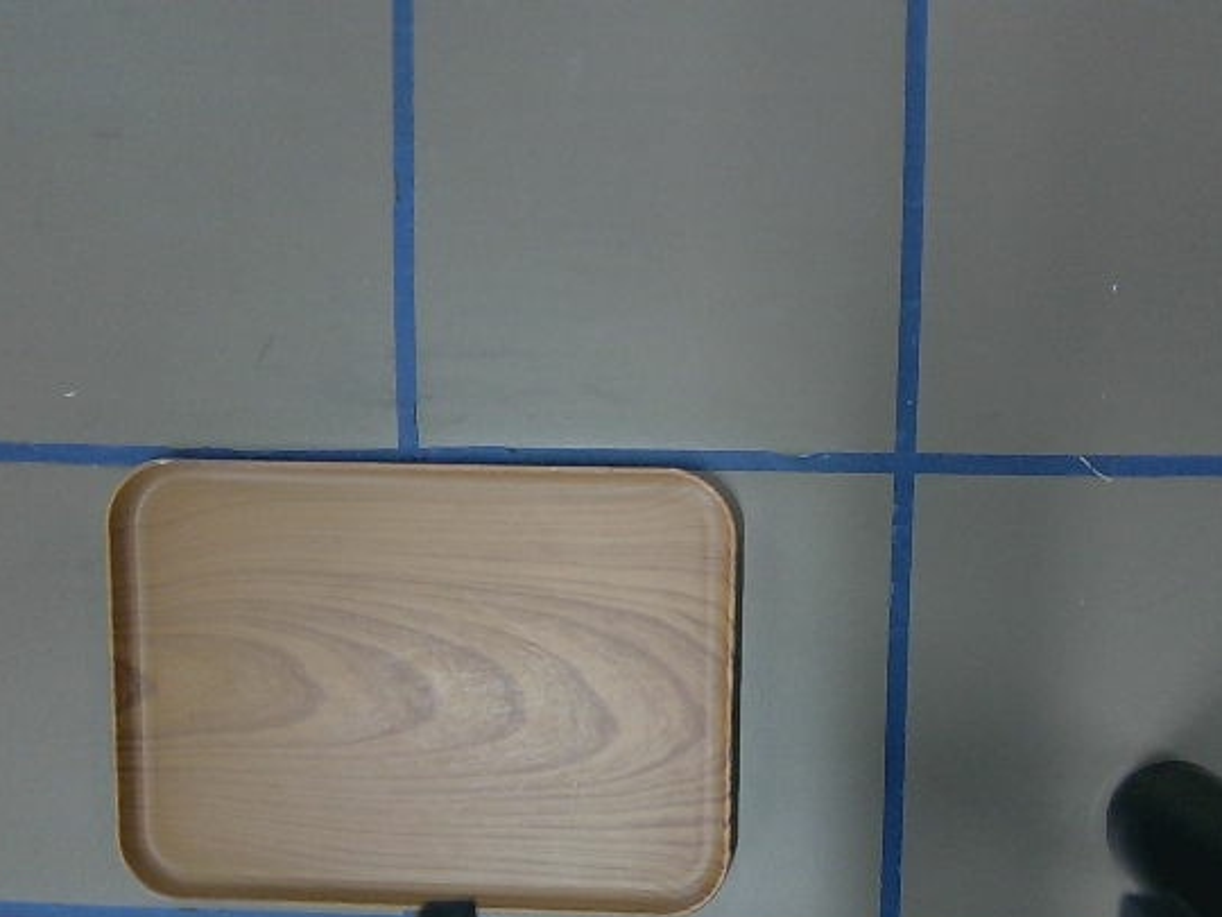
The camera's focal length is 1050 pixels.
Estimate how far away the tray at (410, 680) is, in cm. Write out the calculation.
Actual size ≈ 31.3 cm
Edge pixels: (115, 681), (730, 693)
Apparent size = √((730 - 115)² + (693 - 681)²) = 615 px
Depth = focal length · actual size / apparent size = 1050 · 31.3 / 615 = 53.4 cm
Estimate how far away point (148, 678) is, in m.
0.533
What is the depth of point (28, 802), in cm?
54.2
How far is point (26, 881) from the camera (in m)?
0.546
